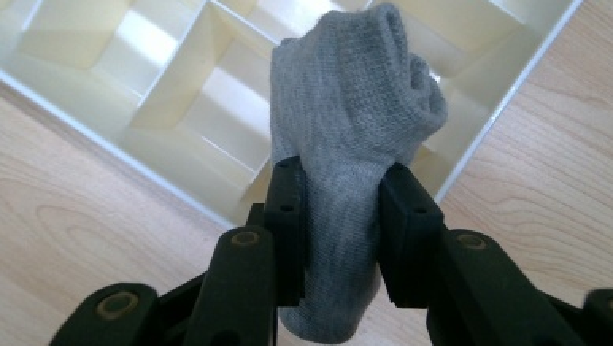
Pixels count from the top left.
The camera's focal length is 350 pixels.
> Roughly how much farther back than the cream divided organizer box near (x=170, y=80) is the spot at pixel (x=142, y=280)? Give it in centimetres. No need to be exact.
about 5 centimeters
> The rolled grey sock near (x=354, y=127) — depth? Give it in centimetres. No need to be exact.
about 8 centimeters
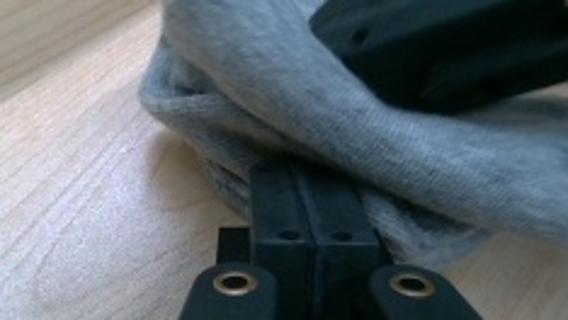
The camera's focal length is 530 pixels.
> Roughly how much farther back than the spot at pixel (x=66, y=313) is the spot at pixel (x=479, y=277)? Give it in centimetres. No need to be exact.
about 2 centimeters
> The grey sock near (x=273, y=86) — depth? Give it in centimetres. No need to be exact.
about 7 centimeters
